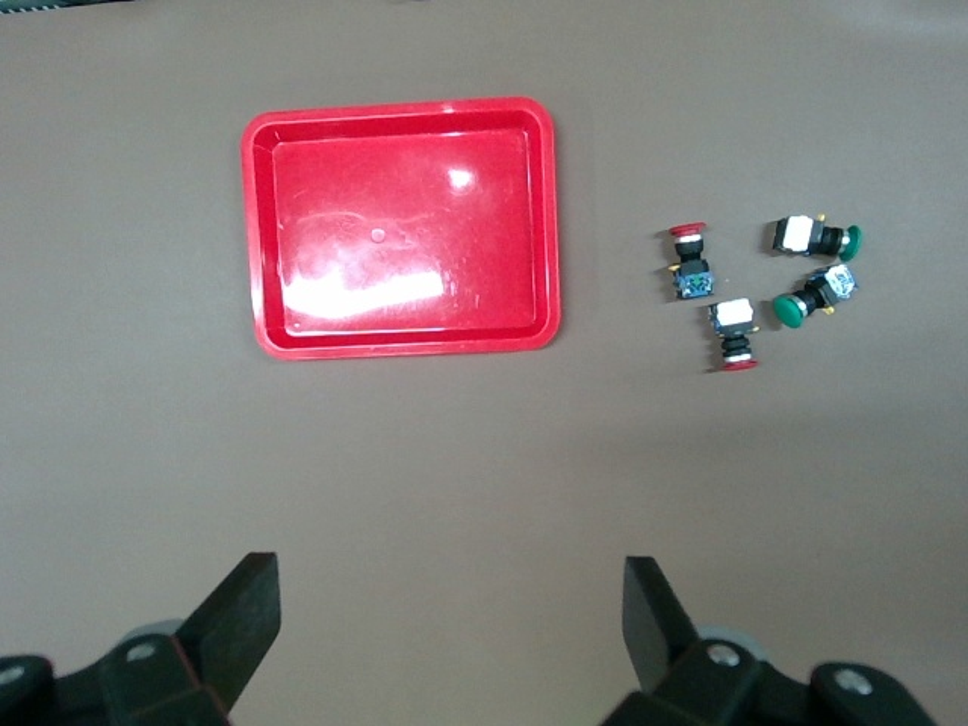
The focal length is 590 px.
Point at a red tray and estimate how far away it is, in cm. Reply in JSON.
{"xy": [401, 223], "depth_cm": 65.1}
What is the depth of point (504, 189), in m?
0.645
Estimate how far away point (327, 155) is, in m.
0.647
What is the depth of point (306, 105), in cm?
64.4
